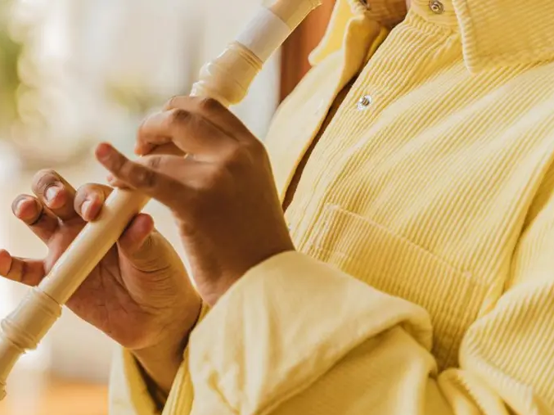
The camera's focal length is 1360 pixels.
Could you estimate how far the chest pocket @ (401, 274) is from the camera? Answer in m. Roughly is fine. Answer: About 0.73 m.
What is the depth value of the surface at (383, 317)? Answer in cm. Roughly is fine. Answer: About 68 cm.
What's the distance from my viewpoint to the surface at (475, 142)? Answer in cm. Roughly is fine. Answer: About 74 cm.
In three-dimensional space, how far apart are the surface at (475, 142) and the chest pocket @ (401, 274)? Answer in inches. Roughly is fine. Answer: About 3 in.
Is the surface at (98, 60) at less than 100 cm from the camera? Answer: No.
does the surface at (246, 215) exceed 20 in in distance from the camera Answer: Yes.
